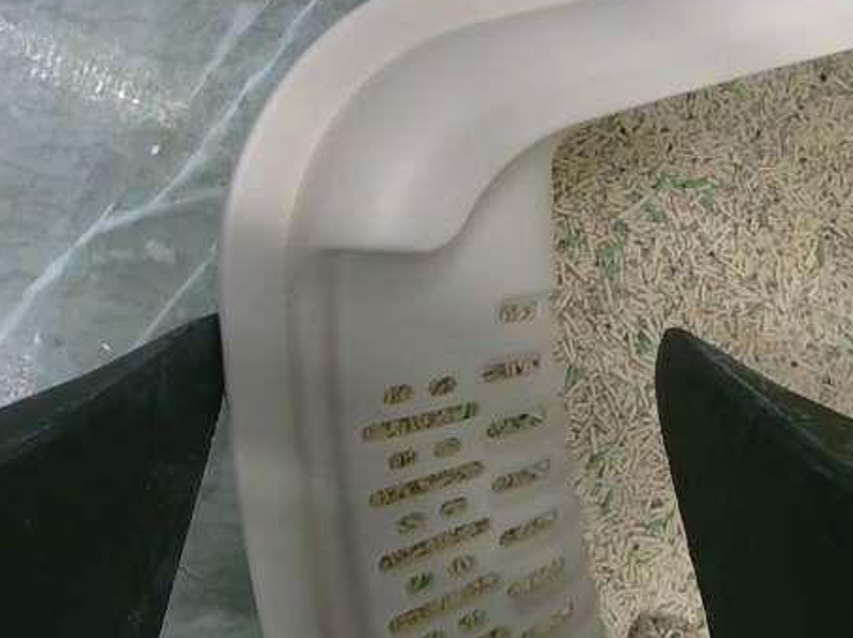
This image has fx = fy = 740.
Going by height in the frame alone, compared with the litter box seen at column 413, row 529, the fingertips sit higher.
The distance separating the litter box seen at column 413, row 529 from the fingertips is 4 cm.
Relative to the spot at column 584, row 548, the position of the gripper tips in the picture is higher.
